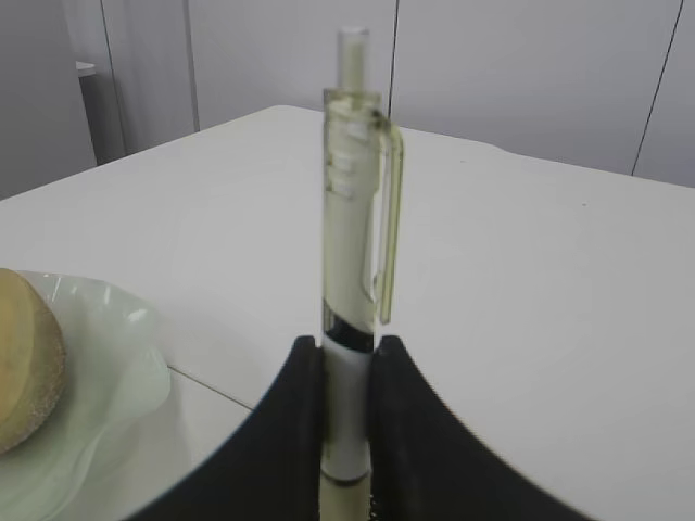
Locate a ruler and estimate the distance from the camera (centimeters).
This image doesn't seem to have a ruler in it.
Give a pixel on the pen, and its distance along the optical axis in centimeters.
353,250, 11 cm
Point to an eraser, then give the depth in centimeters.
I can't answer that: there isn't an eraser in the photo.
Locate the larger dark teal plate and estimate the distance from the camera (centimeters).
I can't spot any larger dark teal plate.
